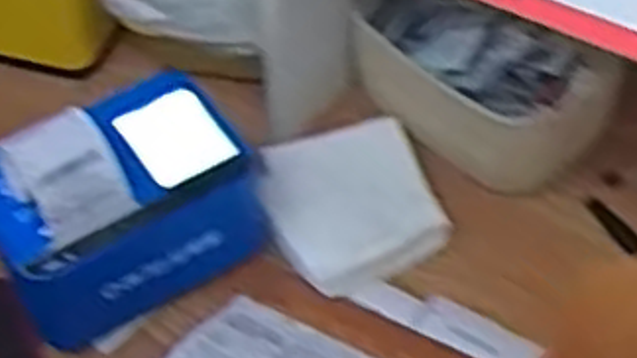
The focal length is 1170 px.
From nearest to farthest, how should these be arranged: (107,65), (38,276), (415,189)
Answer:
(38,276), (415,189), (107,65)

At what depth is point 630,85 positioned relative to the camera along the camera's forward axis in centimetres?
89.4

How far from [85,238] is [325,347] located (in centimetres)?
18.3

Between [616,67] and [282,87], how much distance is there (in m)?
0.267

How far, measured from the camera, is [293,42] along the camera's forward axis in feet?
3.089

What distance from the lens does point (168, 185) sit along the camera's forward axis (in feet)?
2.719

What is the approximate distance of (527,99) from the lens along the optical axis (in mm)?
923

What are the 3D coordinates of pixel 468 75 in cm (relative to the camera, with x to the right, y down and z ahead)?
(11.8, -8.1, 92.7)

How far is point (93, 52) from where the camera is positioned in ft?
3.757

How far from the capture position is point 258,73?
967 mm

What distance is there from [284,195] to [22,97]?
39.0 cm

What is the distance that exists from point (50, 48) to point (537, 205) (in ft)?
1.692

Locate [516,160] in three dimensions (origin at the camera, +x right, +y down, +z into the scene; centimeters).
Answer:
(15.5, -1.5, 93.1)

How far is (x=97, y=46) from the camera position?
1.138 metres

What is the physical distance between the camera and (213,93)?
0.973m

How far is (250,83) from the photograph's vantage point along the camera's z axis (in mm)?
977

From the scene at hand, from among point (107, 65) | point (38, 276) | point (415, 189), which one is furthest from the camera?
point (107, 65)

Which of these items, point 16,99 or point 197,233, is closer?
point 197,233

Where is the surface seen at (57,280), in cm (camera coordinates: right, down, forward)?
(-17.8, 6.9, 80.0)

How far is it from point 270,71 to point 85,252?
24.2 centimetres

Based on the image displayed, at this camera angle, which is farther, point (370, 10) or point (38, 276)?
point (370, 10)

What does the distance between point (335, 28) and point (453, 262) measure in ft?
0.688

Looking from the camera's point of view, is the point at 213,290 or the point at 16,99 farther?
the point at 16,99
